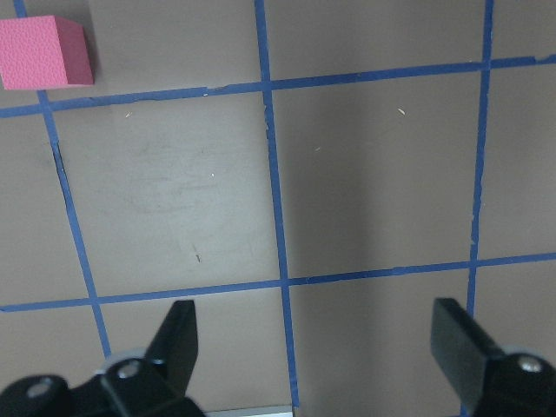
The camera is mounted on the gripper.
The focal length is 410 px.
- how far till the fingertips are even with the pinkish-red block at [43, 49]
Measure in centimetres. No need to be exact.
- 23 centimetres
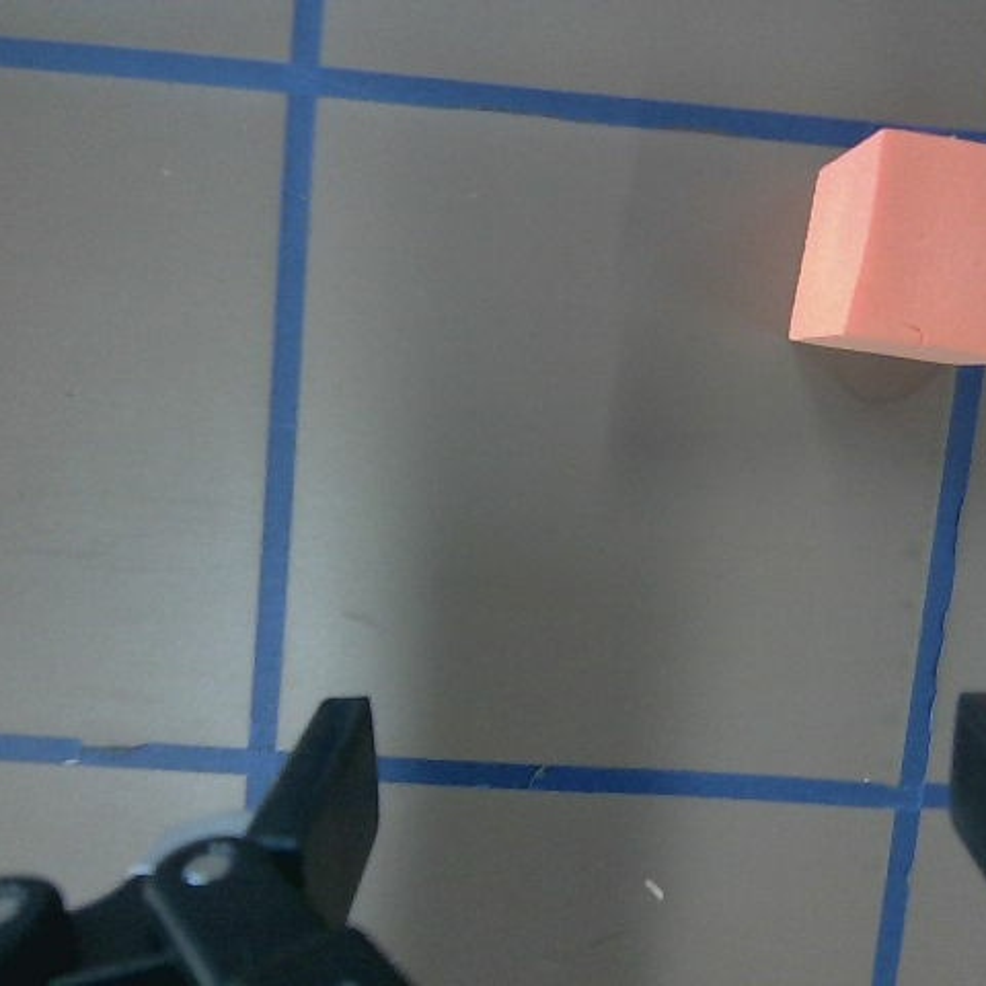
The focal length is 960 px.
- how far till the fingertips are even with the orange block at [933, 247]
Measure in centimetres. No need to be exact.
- 15 centimetres
